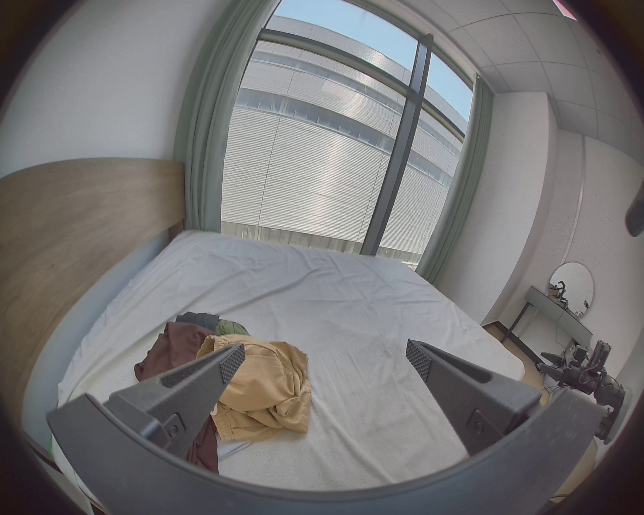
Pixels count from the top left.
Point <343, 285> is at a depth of 965 mm.
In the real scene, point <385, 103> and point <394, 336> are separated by 1799 mm, point to point.
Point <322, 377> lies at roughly 444 mm from the camera.
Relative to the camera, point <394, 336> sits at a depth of 667 mm.
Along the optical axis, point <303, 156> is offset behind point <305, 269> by 182 mm.
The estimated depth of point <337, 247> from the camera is 1619 mm.
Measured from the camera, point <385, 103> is 1167 mm away.
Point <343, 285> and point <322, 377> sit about 568 mm from each other.
